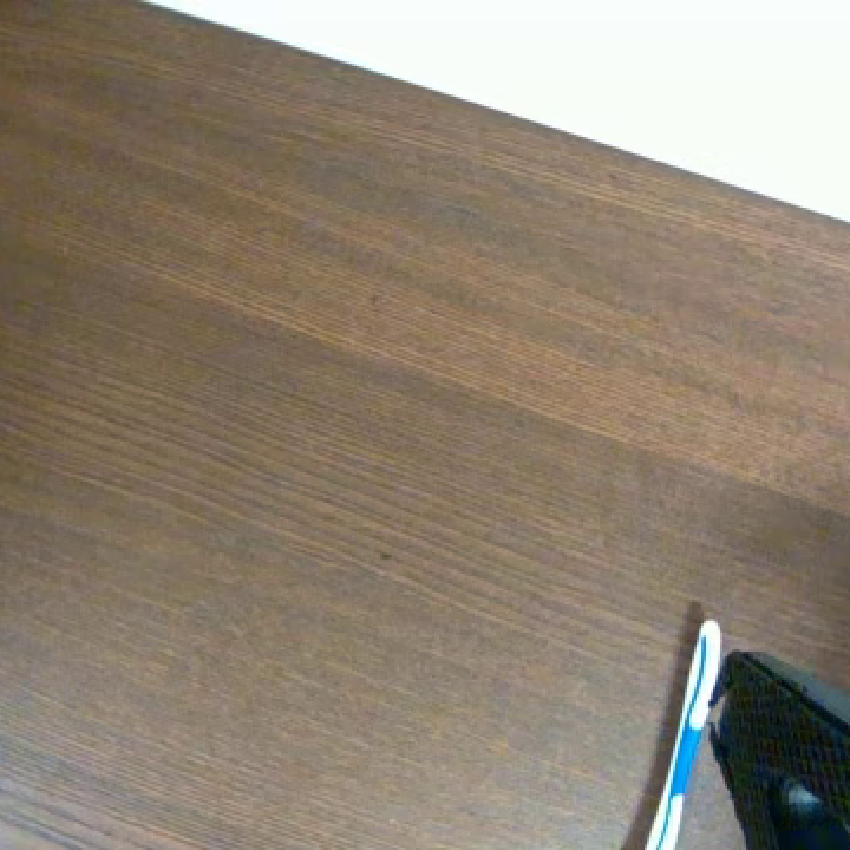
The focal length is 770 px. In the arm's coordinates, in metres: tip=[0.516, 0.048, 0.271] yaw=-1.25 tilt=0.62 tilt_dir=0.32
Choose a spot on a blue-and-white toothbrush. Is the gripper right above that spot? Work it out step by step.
Blue-and-white toothbrush: pixel (711, 652)
Where the gripper would land: (353, 590)
Offset right in the picture ~ 0.171 m
Offset up in the picture ~ -0.028 m
Picture right, in the arm's axes = (cos(yaw), sin(yaw)) = (cos(-1.25), sin(-1.25)) = (0.315, -0.949)
Picture up, in the arm's axes = (-sin(yaw), cos(yaw)) = (0.949, 0.315)
Move = offset right * picture right + offset up * picture up = 0.171 * (0.315, -0.949) + (-0.028) * (0.949, 0.315) = (0.027, -0.171) m
New position = tip + move = (0.516, 0.048) + (0.027, -0.171) = (0.543, -0.123) m
Distance to move = sqrt(0.027**2 + (-0.171)**2) = 0.173 m
Lined up (within 0.02 m)? 0.173 >= 0.02, so no
